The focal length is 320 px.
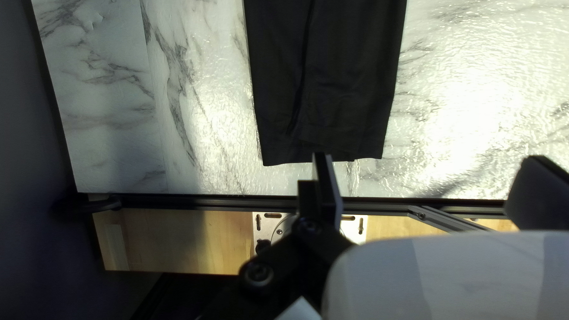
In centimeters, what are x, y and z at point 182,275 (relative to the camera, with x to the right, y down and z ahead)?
(-29.9, 30.7, 94.2)

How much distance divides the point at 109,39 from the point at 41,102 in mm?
153

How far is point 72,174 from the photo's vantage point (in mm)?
540

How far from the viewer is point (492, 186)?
0.49 metres

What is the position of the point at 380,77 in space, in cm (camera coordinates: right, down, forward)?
(13.0, -12.5, 44.4)

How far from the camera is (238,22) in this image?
1.442 feet

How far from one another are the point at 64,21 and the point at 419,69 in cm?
49.8

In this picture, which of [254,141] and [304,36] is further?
[254,141]

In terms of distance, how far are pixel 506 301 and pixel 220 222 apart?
1.686 feet

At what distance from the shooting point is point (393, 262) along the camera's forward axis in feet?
0.25

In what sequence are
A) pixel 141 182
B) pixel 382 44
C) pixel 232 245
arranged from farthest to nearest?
pixel 232 245
pixel 141 182
pixel 382 44

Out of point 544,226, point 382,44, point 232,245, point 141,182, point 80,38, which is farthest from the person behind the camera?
point 232,245

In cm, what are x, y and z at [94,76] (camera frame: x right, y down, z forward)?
(-28.2, -13.7, 47.9)

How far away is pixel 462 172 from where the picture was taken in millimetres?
482

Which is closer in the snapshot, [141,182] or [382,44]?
[382,44]

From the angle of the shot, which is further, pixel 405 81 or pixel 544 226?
pixel 405 81

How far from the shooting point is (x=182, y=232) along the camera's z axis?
1.865 ft

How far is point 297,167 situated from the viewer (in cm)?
50.2

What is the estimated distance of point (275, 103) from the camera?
464mm

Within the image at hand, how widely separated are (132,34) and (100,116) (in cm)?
13.5

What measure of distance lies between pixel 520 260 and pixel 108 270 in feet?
2.25

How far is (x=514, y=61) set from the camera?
0.43 m

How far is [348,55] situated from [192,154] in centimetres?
27.4
